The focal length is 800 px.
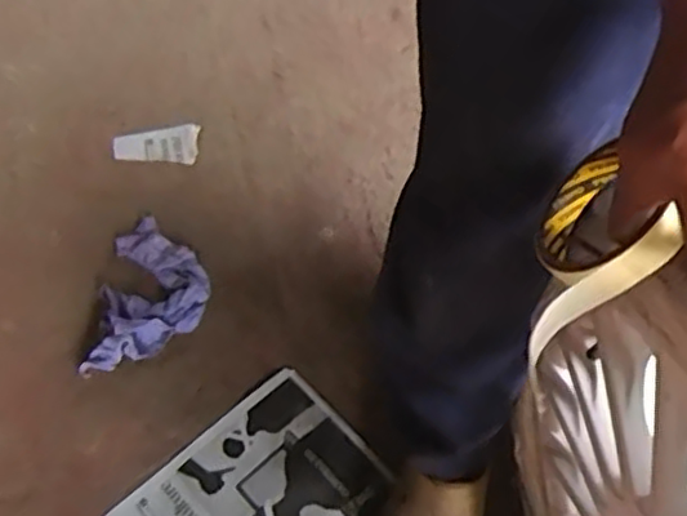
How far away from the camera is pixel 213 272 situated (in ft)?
3.429

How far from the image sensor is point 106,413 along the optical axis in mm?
938

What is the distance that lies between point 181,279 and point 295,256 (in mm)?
154

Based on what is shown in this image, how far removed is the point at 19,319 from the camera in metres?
1.029

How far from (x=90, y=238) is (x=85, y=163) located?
0.138 m

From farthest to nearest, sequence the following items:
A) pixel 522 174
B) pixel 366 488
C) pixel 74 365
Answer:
pixel 74 365
pixel 366 488
pixel 522 174

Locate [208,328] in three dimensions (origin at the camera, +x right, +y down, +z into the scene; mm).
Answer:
(-171, 89, 1003)

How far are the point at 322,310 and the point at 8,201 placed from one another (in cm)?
48.2

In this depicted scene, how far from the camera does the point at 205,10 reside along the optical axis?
4.623ft

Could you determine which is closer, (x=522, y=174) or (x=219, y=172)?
(x=522, y=174)

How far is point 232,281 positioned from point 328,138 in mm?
274

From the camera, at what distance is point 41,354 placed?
3.322 ft

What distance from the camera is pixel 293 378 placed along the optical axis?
96.3 cm

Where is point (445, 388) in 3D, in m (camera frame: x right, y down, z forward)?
(0.083, 0.107, 0.652)

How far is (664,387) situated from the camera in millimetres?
453

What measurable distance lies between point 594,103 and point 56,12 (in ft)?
4.095

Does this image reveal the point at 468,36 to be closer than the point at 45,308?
Yes

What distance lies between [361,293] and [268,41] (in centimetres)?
53.0

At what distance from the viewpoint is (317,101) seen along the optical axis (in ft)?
4.003

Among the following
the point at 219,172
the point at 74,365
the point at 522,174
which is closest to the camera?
the point at 522,174

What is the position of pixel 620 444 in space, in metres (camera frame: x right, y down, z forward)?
(0.186, 0.125, 0.537)

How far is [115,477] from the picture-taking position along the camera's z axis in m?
0.905

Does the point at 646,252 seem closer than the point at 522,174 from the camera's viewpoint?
Yes
